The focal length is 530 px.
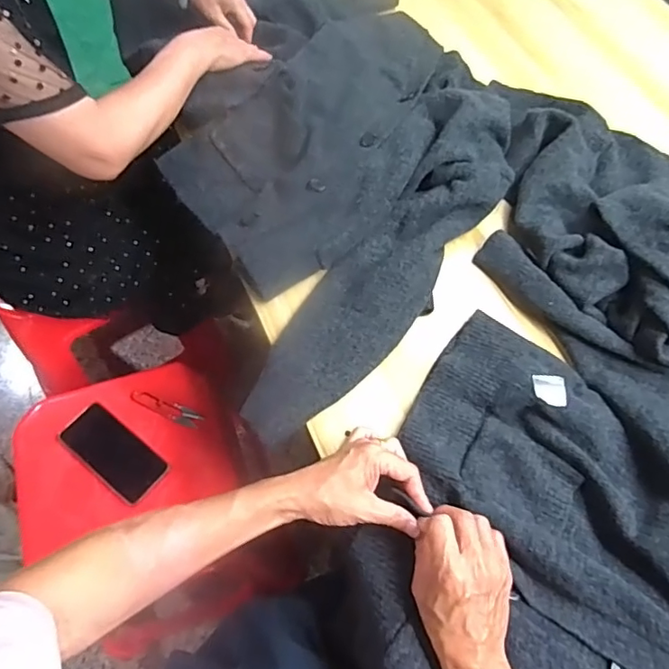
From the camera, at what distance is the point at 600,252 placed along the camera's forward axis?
645 millimetres

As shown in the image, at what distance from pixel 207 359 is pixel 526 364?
0.823 meters

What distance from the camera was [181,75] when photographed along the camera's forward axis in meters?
0.675

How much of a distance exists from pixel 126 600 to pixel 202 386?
46.1 cm

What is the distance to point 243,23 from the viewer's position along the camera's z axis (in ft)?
2.647

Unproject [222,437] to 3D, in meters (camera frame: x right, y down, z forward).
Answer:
(-0.172, 0.158, 0.819)

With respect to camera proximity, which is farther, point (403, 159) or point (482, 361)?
point (403, 159)

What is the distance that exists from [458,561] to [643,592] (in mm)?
193

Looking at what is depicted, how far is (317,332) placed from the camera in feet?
2.142

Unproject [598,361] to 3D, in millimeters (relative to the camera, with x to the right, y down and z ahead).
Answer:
(319, 32, 647)

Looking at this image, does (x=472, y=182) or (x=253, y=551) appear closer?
(x=472, y=182)

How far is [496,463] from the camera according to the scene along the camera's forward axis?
581 mm

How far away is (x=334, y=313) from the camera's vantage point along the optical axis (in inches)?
26.18

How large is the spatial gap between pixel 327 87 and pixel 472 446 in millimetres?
524

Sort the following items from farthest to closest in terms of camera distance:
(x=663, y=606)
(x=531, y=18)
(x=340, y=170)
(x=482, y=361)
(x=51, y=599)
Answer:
(x=531, y=18), (x=340, y=170), (x=482, y=361), (x=663, y=606), (x=51, y=599)

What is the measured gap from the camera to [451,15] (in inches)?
39.27

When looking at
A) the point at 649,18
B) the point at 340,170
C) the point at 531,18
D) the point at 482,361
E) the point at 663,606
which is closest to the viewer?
the point at 663,606

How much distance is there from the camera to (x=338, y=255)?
27.04 inches

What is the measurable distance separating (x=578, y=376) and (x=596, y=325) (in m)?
0.065

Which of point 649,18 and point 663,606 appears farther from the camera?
point 649,18

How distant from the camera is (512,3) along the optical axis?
996 mm

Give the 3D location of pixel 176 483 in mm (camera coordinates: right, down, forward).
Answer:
(-230, 217, 776)

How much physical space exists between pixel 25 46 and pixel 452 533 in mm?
632
